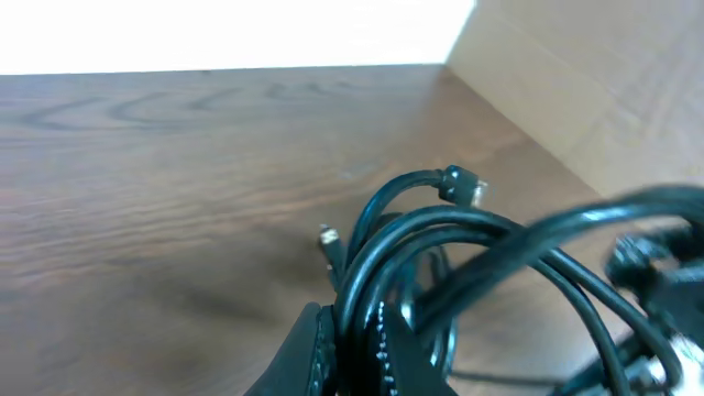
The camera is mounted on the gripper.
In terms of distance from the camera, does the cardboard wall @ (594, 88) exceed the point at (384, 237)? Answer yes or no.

Yes.

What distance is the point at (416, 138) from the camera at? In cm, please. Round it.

68 cm.

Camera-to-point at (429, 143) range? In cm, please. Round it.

68 cm.

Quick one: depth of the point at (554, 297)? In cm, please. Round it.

51 cm.

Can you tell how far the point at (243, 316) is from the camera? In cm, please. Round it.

35 cm.

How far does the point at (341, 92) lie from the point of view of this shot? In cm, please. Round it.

70 cm.

